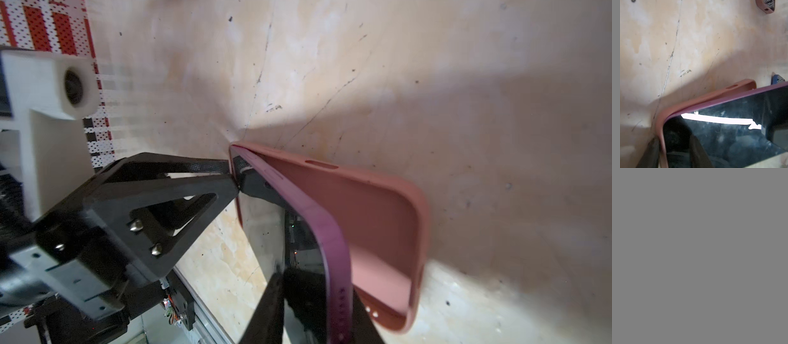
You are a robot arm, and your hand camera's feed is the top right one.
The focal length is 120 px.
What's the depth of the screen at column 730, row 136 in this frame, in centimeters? 12.3 cm
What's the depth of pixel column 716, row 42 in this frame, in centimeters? 15.1 cm
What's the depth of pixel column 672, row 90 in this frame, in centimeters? 10.5 cm
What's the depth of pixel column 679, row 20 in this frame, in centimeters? 10.6 cm
